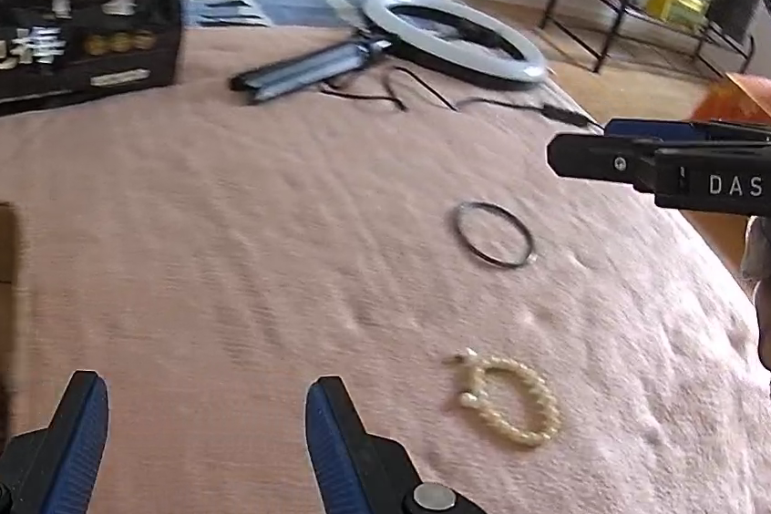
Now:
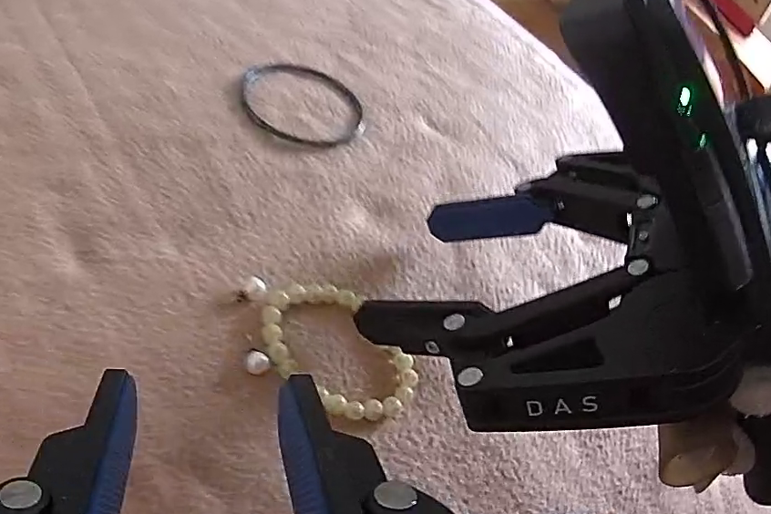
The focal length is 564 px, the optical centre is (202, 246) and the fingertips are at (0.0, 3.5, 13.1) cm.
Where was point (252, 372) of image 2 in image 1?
[464, 405]
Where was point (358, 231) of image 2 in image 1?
[528, 327]
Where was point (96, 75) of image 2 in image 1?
[357, 192]
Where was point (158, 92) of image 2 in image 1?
[401, 213]
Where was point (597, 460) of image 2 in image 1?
[665, 501]
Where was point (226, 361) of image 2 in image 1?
[448, 396]
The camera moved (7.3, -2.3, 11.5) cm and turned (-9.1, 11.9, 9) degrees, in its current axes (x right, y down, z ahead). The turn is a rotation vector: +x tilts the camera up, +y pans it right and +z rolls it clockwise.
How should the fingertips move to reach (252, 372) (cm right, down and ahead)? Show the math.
In image 1: (464, 405)
Lens distortion: too large to triangulate
Depth by eye ≈ 19.7 cm
Right of the camera = (x - centre x) × depth / focal length = (252 - 202) × 19.7 / 564 = 1.7 cm
Down from the camera = (y - centre y) × depth / focal length = (372 - 246) × 19.7 / 564 = 4.4 cm
From the fingertips = (right, down, depth) - fingertips = (1.7, 4.4, 19.7) - (0.0, 3.5, 13.1) = (1.7, 0.9, 6.6) cm
Between the fingers? no
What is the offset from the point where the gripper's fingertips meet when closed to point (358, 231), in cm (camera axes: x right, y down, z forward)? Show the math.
In image 1: (528, 327)
Lens distortion: too large to triangulate
Depth by eye ≈ 24.6 cm
Right of the camera ≈ 7.0 cm
Down from the camera ≈ -0.7 cm
From the fingertips = (right, down, depth) - fingertips = (7.0, -0.7, 24.6) - (0.0, 3.5, 13.1) = (7.0, -4.2, 11.5) cm
Between the fingers? no
